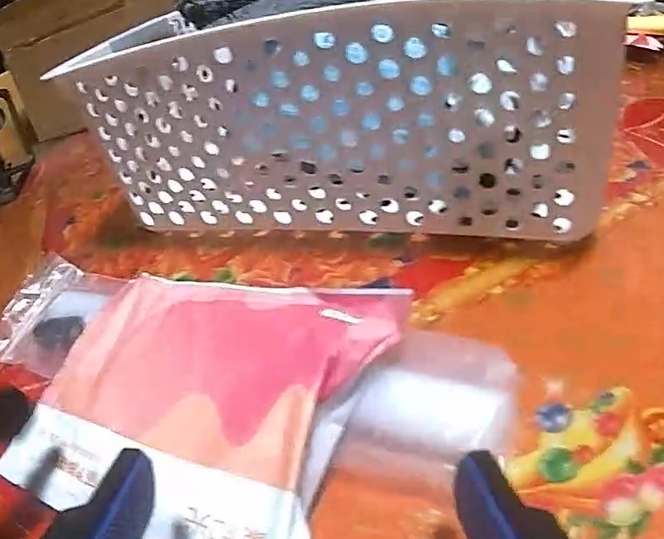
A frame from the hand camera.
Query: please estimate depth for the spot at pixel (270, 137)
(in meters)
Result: 0.229 m or so.
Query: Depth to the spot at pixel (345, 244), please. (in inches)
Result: It's about 10.8 in away.
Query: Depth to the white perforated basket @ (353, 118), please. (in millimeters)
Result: The depth is 211 mm.
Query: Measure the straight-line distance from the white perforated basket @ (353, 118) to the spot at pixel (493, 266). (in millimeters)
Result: Looks like 95 mm.
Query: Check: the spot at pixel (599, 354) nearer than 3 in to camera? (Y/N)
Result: N
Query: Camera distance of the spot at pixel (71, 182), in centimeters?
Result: Estimated at 45.4 cm.
